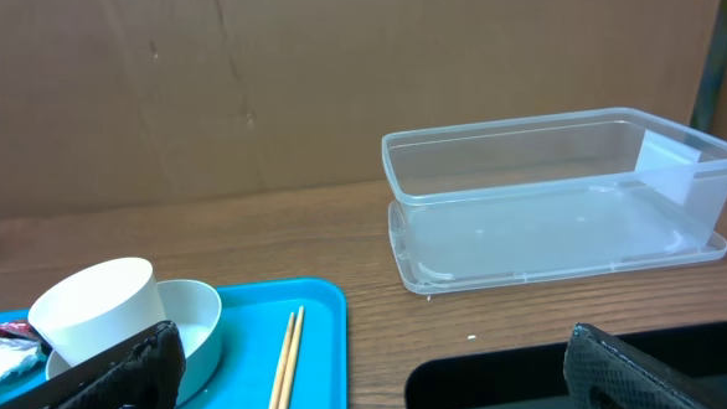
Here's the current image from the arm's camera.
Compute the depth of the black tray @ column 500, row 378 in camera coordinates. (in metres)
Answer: 0.264 metres
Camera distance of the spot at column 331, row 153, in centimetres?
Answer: 62.1 centimetres
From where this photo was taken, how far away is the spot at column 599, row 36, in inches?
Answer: 21.6 inches
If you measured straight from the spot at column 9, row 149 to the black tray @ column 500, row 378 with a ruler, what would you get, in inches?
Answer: 29.2 inches
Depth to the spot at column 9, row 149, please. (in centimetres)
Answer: 61.2 centimetres
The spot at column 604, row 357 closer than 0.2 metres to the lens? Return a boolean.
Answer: true
